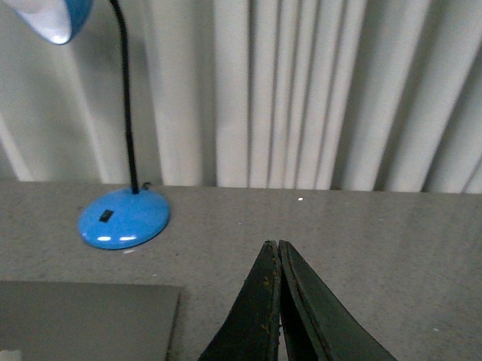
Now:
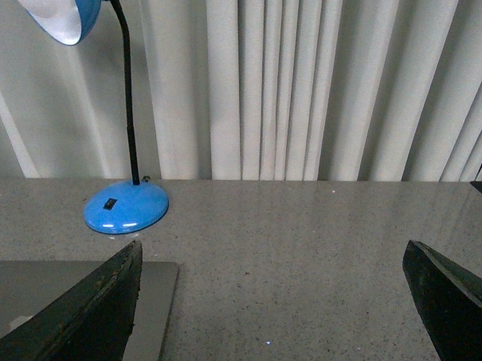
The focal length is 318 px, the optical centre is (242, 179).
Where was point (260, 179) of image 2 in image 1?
[268, 187]
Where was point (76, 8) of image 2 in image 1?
[64, 2]
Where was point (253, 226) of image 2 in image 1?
[261, 242]
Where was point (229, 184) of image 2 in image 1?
[235, 192]
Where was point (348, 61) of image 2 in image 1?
[369, 62]
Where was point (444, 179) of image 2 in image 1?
[468, 190]
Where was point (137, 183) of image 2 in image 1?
[136, 191]
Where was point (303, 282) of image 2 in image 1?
hidden
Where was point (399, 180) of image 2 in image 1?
[418, 191]
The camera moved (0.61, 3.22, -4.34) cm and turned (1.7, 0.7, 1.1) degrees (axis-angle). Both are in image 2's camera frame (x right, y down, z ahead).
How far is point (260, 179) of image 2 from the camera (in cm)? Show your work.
Same point in image 1: (268, 187)
Lens distortion: small
Corrected for the turn = (268, 187) rotated by (-1.7, -0.7, -1.1) degrees = (264, 196)
Disparity in y = 196 - 179 = 17 px
Pixels from centre = 196 - 179 = 17 px
Depth = (focal length × move down - pixels from centre × move ahead) / disparity = (318 × 3.22 - 17 × (-4.34)) / 17 = (1023.96 - (-73.78)) / 17 = 1097.74 / 17 = 64.6 cm
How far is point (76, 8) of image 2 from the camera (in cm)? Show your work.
Same point in image 1: (64, 2)
Lens distortion: small
Corrected for the turn = (64, 2) rotated by (-1.7, -0.7, -1.1) degrees = (58, 16)
Disparity in x = 58 - 76 = -18 px
Pixels from centre = 58 - 242 = -184 px
Depth = (focal length × move right - pixels from centre × move ahead) / disparity = (318 × 0.61 - (-184) × (-4.34)) / (-18) = (193.98 - 798.56) / (-18) = -604.58 / (-18) = 33.6 cm
